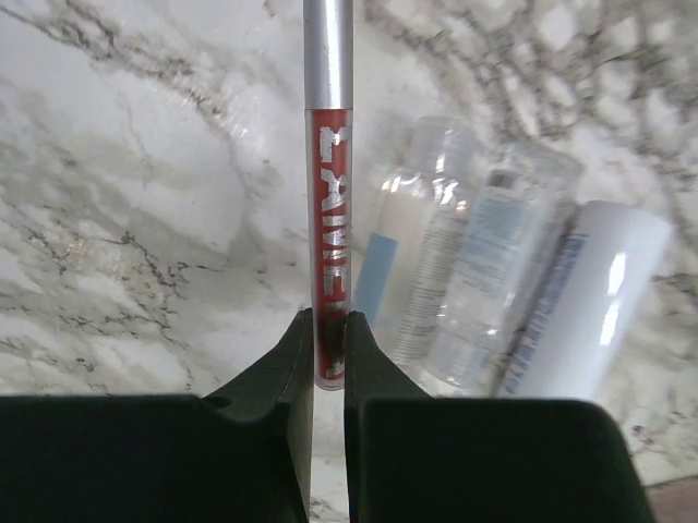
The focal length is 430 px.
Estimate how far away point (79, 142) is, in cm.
17.0
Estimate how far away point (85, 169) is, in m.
0.17
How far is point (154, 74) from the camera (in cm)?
17.2
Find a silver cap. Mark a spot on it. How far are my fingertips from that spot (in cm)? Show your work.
Where the fingertips would meet: at (333, 321), depth ≈ 14.9 cm
Silver cap: at (328, 55), depth ≈ 10.9 cm
Ahead = object depth − fingertip depth = 10.9 − 14.9 = -4.0 cm
Right of the fingertips ≈ 0.1 cm
Down from the fingertips ≈ -7.3 cm
Total distance = √(ahead² + right² + down²) = √((-4.0)² + 0.1² + (-7.3)²) = 8.3 cm
